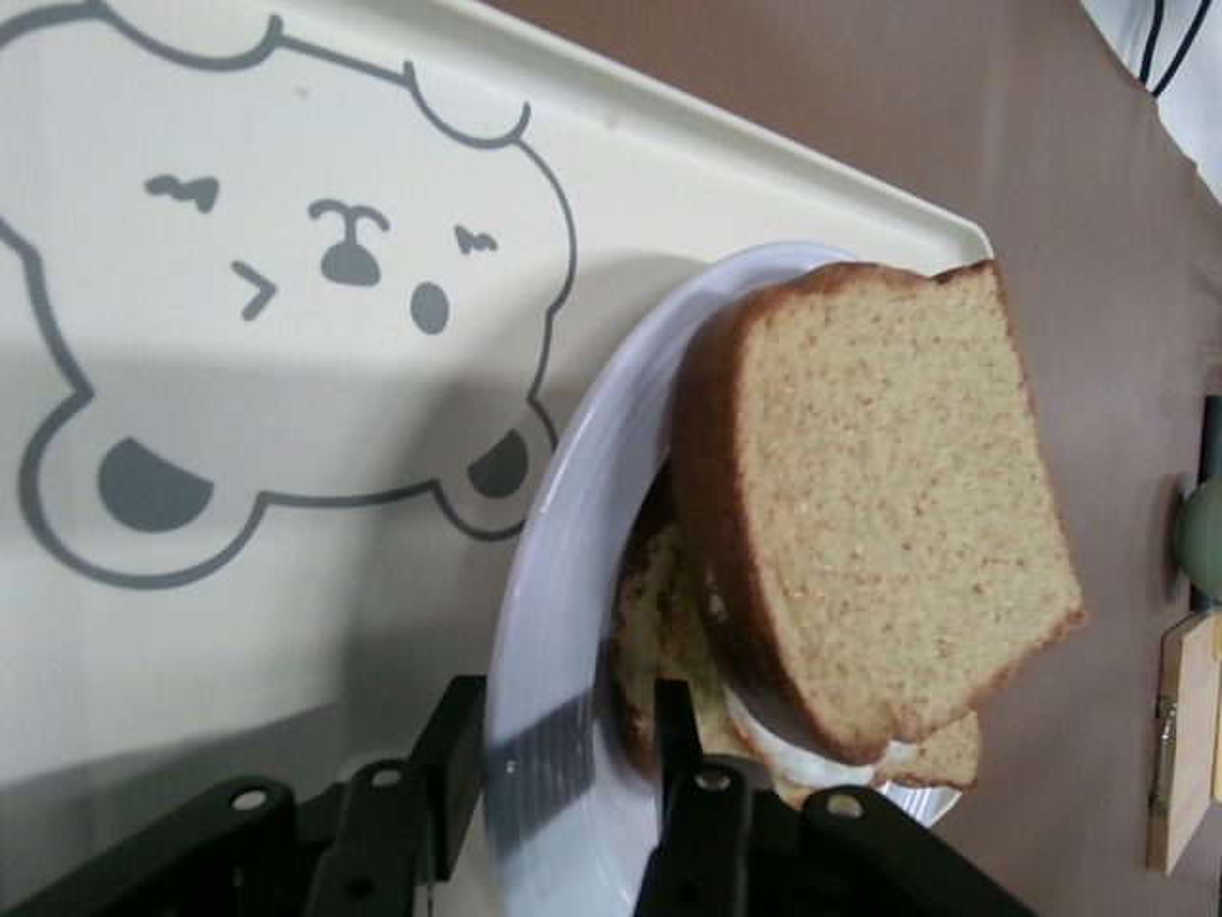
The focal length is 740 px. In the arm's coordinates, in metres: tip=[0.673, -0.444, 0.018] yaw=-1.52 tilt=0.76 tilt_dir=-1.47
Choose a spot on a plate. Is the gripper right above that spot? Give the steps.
Plate: at (569, 816)
Where the gripper would land: (570, 746)
Gap right in the picture: about -0.007 m
Gap up in the picture: about -0.011 m
Picture right, in the arm's axes = (cos(yaw), sin(yaw)) = (cos(-1.52), sin(-1.52)) = (0.051, -0.999)
Picture up, in the arm's axes = (-sin(yaw), cos(yaw)) = (0.999, 0.051)
Move = gap right * picture right + gap up * picture up = -0.007 * (0.051, -0.999) + (-0.011) * (0.999, 0.051) = (-0.011, 0.006) m
Target = tip + move = (0.673, -0.444) + (-0.011, 0.006) = (0.662, -0.438) m
Length of the move = sqrt((-0.011)^2 + 0.006^2) = 0.013 m
Lined up (within 0.02 m)? 0.013 < 0.02, so yes
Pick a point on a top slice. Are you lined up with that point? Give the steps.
Top slice: at (881, 568)
Where the gripper would land: (570, 746)
Gap right in the picture: about 0.056 m
Gap up in the picture: about 0.037 m
Picture right, in the arm's axes = (cos(yaw), sin(yaw)) = (cos(-1.52), sin(-1.52)) = (0.051, -0.999)
Picture up, in the arm's axes = (-sin(yaw), cos(yaw)) = (0.999, 0.051)
Move = gap right * picture right + gap up * picture up = 0.056 * (0.051, -0.999) + 0.037 * (0.999, 0.051) = (0.040, -0.054) m
Target = tip + move = (0.673, -0.444) + (0.040, -0.054) = (0.713, -0.498) m
Length of the move = sqrt(0.040^2 + (-0.054)^2) = 0.067 m
Lined up (within 0.02 m)? 0.067 >= 0.02, so no
